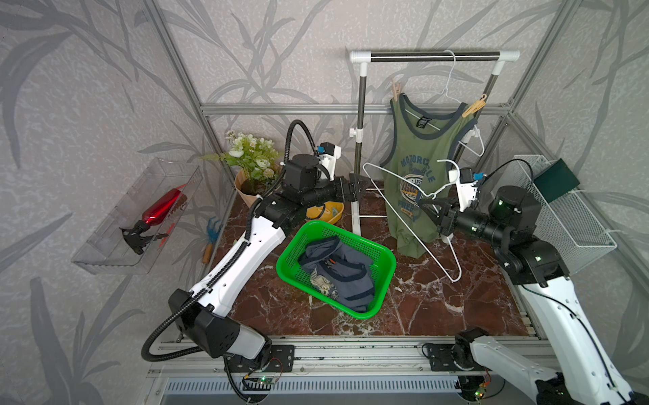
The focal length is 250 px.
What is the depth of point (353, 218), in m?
1.052
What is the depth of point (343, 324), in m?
0.816
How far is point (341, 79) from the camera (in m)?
0.899
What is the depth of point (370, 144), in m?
1.123
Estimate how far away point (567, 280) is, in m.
0.416
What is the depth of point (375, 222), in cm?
107.9
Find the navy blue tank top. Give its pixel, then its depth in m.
(344, 273), 0.814 m
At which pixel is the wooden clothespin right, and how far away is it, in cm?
(479, 104), 64.6 cm
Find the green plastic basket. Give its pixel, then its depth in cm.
(382, 259), 88.5 cm
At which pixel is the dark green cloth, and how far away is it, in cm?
(557, 181), 73.5 cm
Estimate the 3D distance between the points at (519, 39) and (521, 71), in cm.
11.4
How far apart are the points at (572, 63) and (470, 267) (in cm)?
71.6
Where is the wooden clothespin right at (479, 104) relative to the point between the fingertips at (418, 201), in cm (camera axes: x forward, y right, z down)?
3.4, 16.9, -25.2
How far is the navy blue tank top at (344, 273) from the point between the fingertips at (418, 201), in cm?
35.9
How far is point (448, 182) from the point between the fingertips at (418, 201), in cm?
9.6
